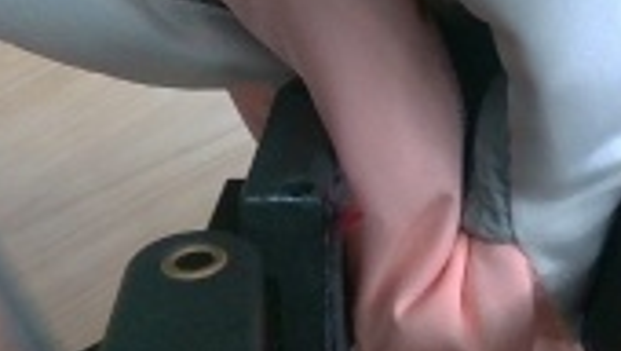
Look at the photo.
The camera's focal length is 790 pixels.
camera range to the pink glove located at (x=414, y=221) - 0.082 m.
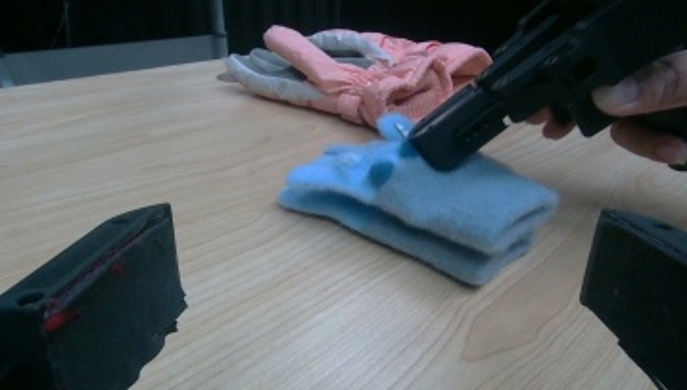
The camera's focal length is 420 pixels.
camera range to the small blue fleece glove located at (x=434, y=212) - 0.188 m.
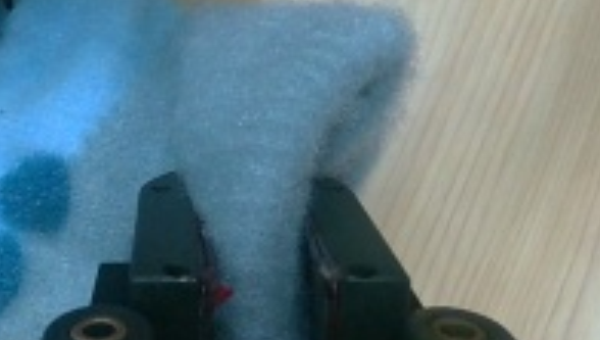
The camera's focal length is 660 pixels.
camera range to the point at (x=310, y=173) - 0.095 m.
